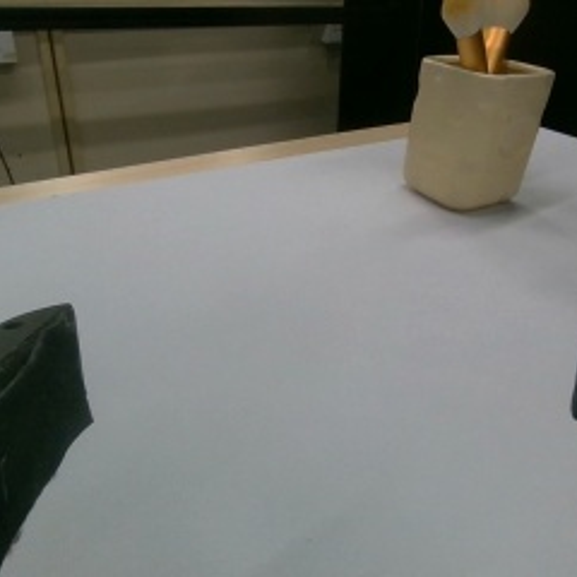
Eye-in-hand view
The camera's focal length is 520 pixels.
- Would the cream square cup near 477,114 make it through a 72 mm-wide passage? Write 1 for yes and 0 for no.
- 0
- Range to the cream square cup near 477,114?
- 0.383 m.
